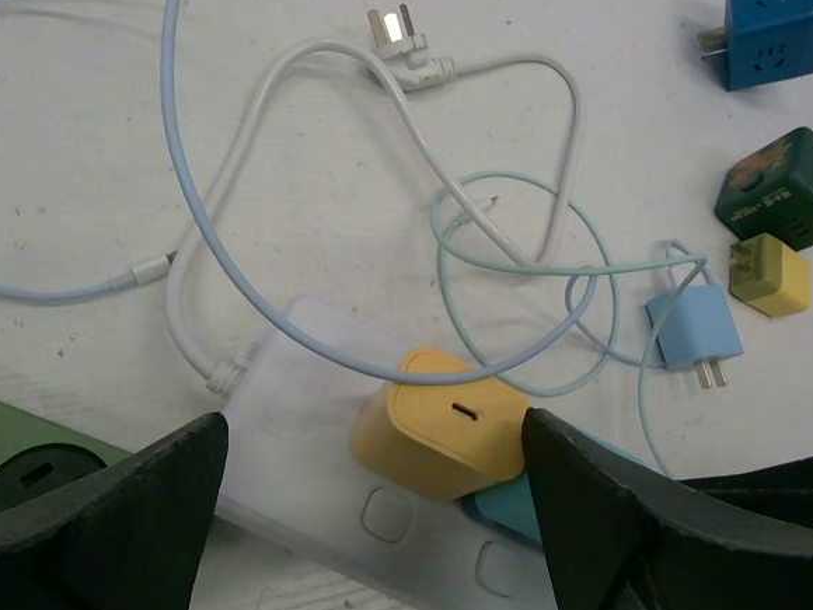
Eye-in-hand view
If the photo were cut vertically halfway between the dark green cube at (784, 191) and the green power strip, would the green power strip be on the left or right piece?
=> Left.
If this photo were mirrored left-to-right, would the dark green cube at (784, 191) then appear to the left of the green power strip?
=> Yes.
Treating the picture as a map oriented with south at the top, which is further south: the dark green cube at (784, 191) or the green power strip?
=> The dark green cube.
